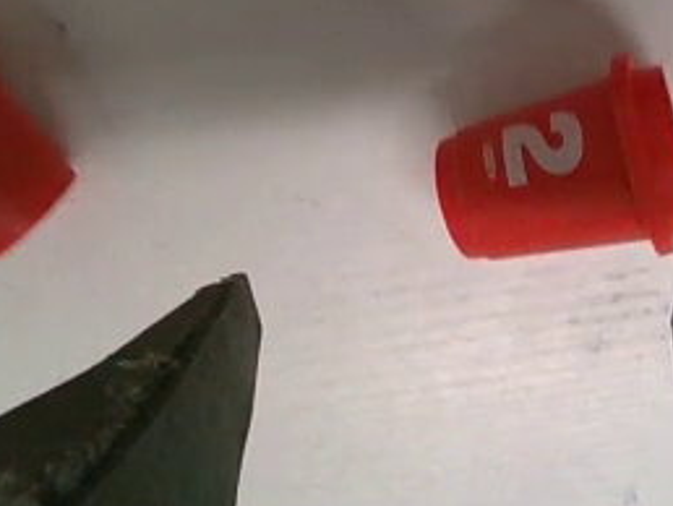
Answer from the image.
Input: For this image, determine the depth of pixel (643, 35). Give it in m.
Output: ~0.190 meters
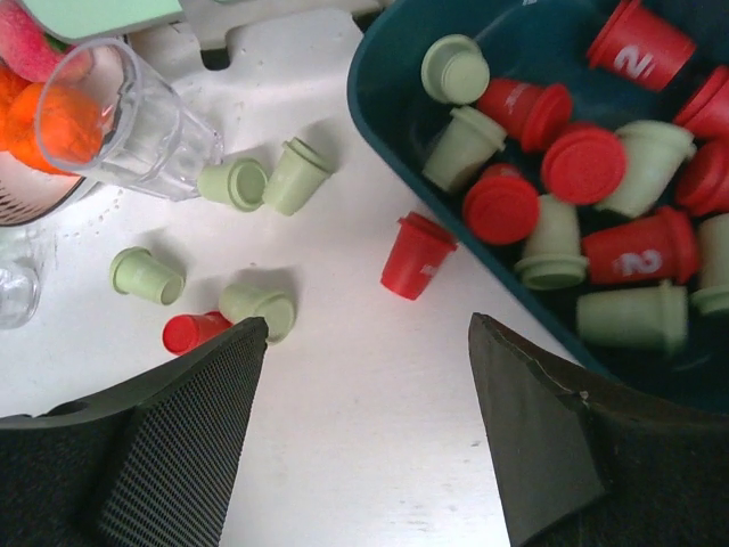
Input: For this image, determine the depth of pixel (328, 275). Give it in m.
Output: ~0.285 meters
